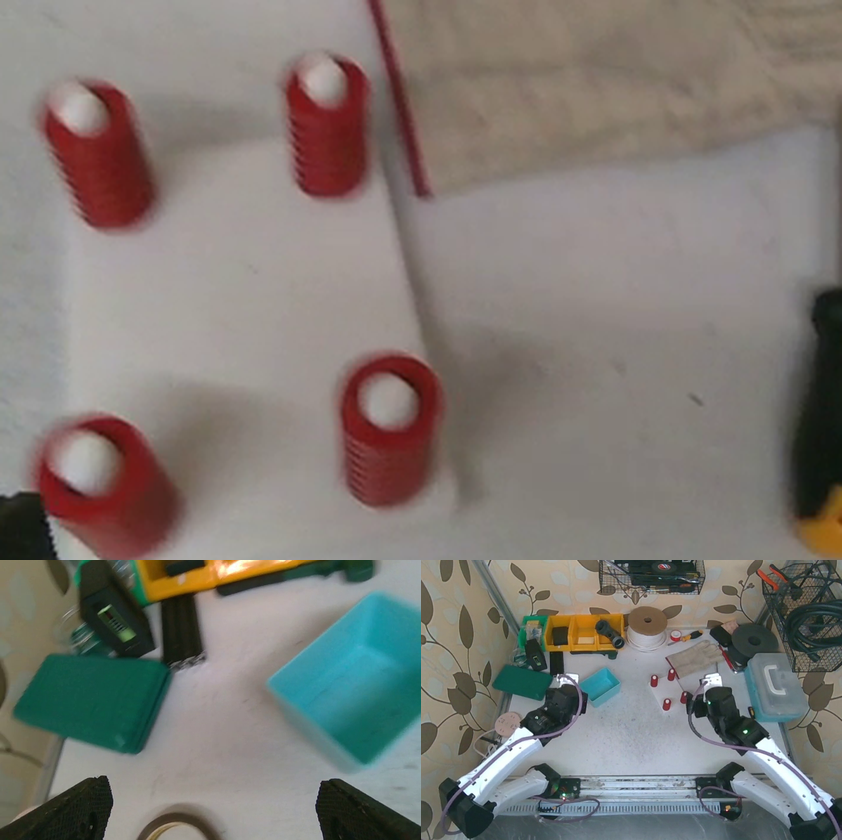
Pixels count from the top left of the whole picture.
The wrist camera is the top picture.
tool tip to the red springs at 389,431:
15.9 cm.
